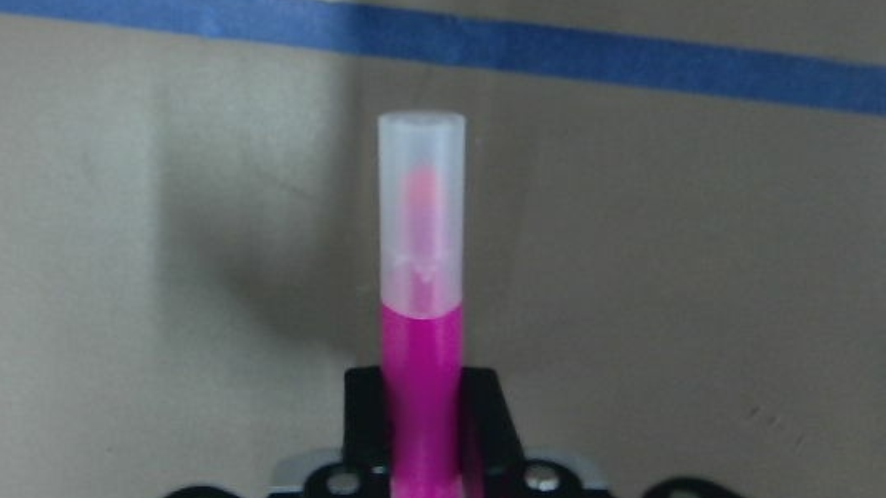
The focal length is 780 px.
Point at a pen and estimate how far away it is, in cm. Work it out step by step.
Pixel: (419, 143)
Edge pixels: (383, 323), (461, 323)
Size in pixels = 461 - 383 = 78 px
True size: about 1.5 cm
Depth = focal length * true size / size in pixels = 780 * 1.5 / 78 = 15.0 cm
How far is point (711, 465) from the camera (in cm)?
18.2
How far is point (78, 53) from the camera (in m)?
0.157
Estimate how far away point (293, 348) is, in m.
0.174
